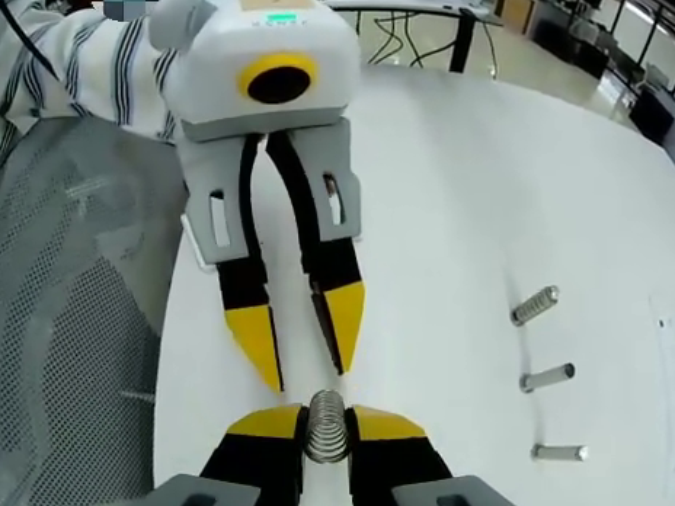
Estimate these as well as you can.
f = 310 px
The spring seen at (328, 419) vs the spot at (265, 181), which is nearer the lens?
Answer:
spring seen at (328, 419)
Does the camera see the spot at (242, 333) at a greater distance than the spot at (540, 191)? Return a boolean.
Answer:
false
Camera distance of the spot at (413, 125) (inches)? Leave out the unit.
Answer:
14.5
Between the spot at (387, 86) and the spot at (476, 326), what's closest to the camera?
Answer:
spot at (476, 326)
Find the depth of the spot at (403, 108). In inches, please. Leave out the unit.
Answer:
15.3
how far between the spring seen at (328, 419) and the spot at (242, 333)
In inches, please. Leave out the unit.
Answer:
2.2
